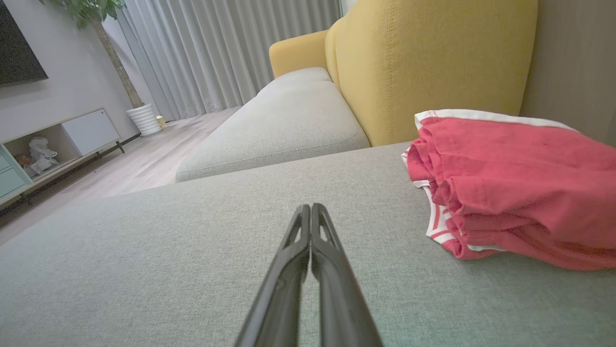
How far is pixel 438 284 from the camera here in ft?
0.571

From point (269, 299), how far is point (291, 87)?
1.407 meters

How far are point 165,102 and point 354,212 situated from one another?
432.3cm

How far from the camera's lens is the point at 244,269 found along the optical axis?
22.0 centimetres

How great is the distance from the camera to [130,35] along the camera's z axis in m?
3.175

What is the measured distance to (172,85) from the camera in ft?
11.536

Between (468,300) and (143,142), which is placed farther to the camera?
(143,142)

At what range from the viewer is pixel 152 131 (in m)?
3.144

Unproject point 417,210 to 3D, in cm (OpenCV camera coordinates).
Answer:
(11.1, 1.8, 24.1)

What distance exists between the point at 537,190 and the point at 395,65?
41.0 cm

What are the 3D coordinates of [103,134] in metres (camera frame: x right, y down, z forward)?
(-2.047, -0.582, 2.301)

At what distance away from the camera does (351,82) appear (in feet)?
2.823

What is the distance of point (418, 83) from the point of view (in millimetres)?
467

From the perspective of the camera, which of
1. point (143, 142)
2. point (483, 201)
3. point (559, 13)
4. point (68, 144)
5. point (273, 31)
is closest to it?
point (483, 201)

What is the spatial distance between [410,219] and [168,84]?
427.7 centimetres

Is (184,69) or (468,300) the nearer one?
(468,300)

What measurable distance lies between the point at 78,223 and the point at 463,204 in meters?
0.552

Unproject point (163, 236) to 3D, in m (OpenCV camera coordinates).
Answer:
(-0.180, 0.054, 0.292)

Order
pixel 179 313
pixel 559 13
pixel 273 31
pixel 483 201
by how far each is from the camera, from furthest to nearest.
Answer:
pixel 273 31, pixel 559 13, pixel 179 313, pixel 483 201

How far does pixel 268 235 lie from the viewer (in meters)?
0.252

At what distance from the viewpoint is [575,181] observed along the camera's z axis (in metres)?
0.143

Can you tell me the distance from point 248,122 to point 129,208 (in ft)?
1.607

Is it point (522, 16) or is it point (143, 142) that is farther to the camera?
point (143, 142)
